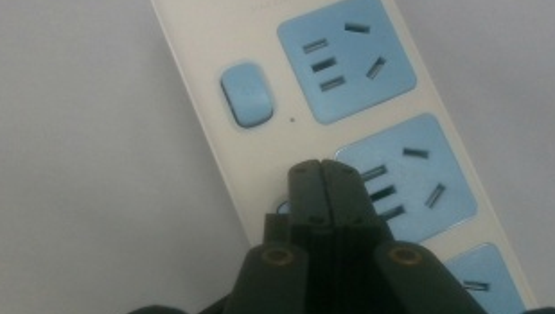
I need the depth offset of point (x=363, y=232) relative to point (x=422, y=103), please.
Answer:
-0.043 meters.
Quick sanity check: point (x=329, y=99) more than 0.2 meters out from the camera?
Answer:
No.
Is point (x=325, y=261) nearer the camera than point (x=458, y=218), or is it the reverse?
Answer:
Point (x=325, y=261).
